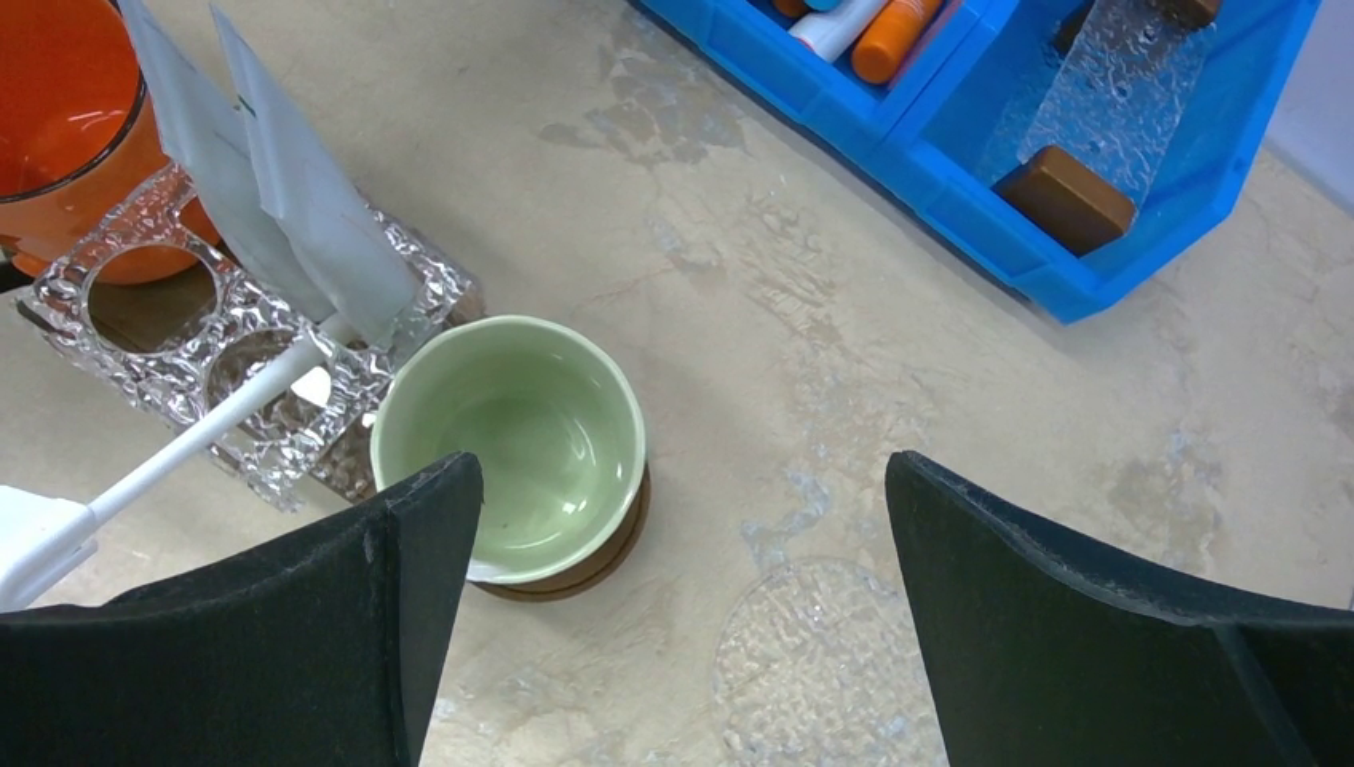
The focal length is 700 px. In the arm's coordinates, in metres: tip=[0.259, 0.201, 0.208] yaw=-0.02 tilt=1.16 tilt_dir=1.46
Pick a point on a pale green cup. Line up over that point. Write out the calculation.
Pale green cup: pixel (510, 392)
Where the gripper would land: (629, 503)
Gap right in the picture ≈ -0.044 m
Gap up in the picture ≈ 0.052 m
Picture right, in the arm's axes = (cos(yaw), sin(yaw)) = (cos(-0.02), sin(-0.02)) = (1.000, -0.020)
Picture up, in the arm's axes = (-sin(yaw), cos(yaw)) = (0.020, 1.000)
Move = gap right · picture right + gap up · picture up = -0.044 · (1.000, -0.020) + 0.052 · (0.020, 1.000) = (-0.043, 0.053) m
Goal = tip + move = (0.259, 0.201) + (-0.043, 0.053) = (0.216, 0.254) m
Distance to move = √((-0.043)² + 0.053²) = 0.068 m
Lined up already (within 0.02 m)? 0.068 ≥ 0.02, so no
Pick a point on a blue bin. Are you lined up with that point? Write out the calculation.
Blue bin: pixel (909, 131)
Where the gripper would land: (629, 503)
Gap right in the picture ≈ 0.146 m
Gap up in the picture ≈ 0.196 m
Picture right, in the arm's axes = (cos(yaw), sin(yaw)) = (cos(-0.02), sin(-0.02)) = (1.000, -0.020)
Picture up, in the arm's axes = (-sin(yaw), cos(yaw)) = (0.020, 1.000)
Move = gap right · picture right + gap up · picture up = 0.146 · (1.000, -0.020) + 0.196 · (0.020, 1.000) = (0.150, 0.193) m
Goal = tip + move = (0.259, 0.201) + (0.150, 0.193) = (0.409, 0.394) m
Distance to move = √(0.150² + 0.193²) = 0.244 m
Lined up (within 0.02 m)? 0.244 ≥ 0.02, so no
